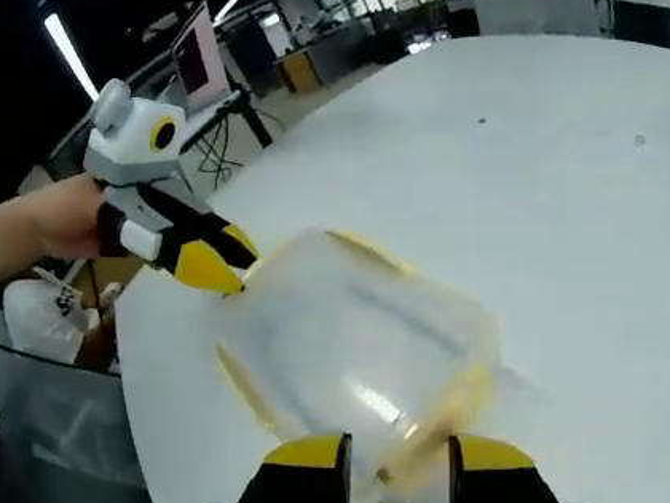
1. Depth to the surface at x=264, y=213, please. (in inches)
roughly 19.5 in
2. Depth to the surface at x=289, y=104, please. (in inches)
roughly 184.4 in
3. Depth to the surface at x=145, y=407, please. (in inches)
roughly 12.8 in
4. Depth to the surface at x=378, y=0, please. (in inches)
roughly 158.2 in
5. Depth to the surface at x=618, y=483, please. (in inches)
roughly 3.7 in
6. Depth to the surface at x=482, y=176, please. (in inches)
roughly 12.5 in
